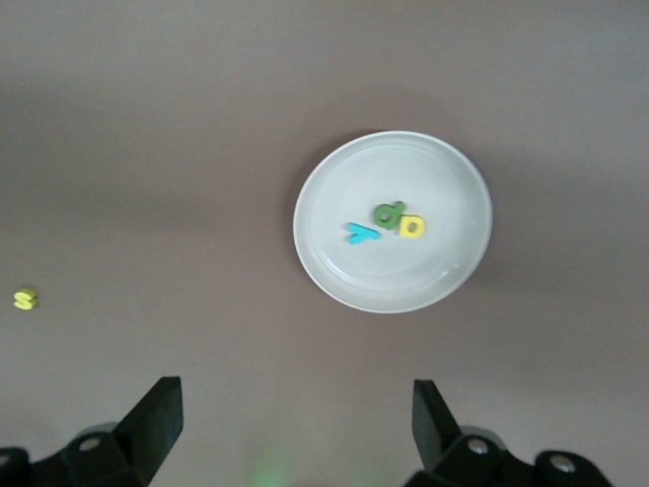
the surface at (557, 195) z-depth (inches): 15.8
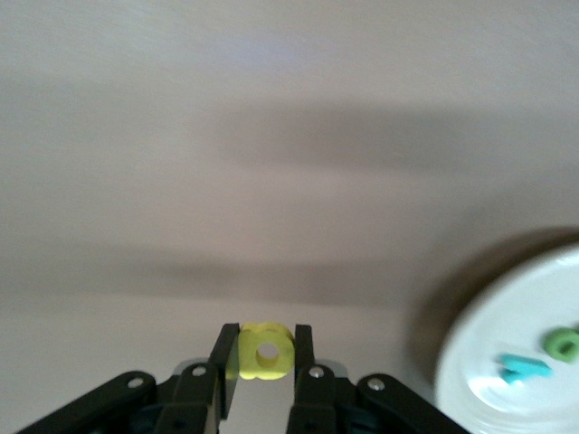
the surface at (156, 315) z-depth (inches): 9.3
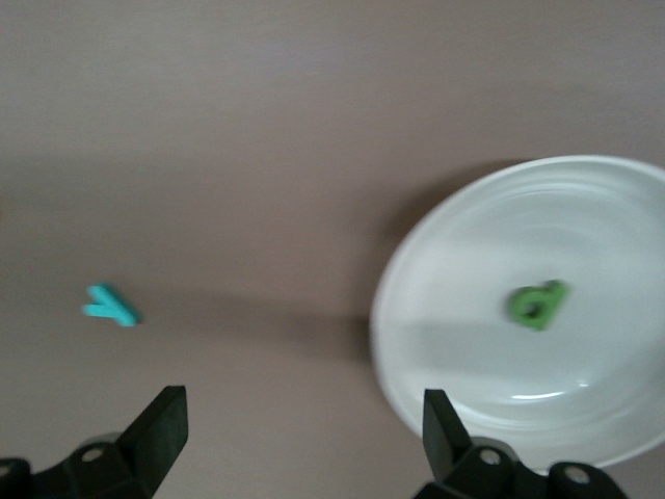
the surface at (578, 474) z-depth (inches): 3.7
